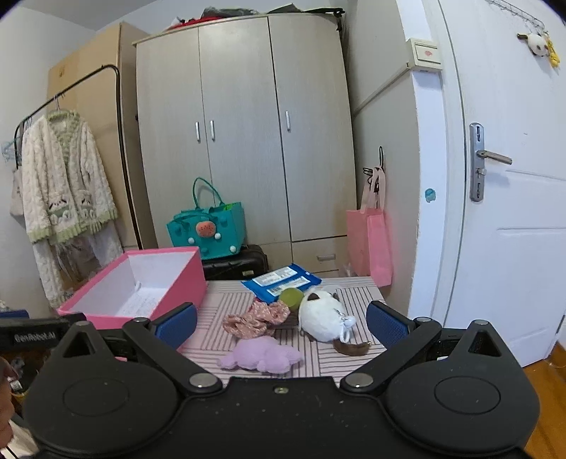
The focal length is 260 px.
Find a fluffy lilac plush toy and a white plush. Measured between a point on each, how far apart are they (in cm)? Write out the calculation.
Fluffy lilac plush toy: at (262, 354), depth ~ 35.4 cm
White plush: at (323, 317), depth ~ 39.4 cm
Difference in the image plane ~ 10.2 cm
Depth difference = 39.4 - 35.4 = 4.0 cm
Distance = sqrt(difference in the image plane**2 + depth difference**2) = sqrt(10.2**2 + 4.0**2) = 11.0 cm
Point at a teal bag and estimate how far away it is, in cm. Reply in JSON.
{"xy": [217, 230], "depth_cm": 110.1}
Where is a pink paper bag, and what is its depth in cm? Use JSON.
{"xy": [368, 241], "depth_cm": 87.2}
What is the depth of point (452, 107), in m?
0.53
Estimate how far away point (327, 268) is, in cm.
140.5
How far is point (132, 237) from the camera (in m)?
1.39
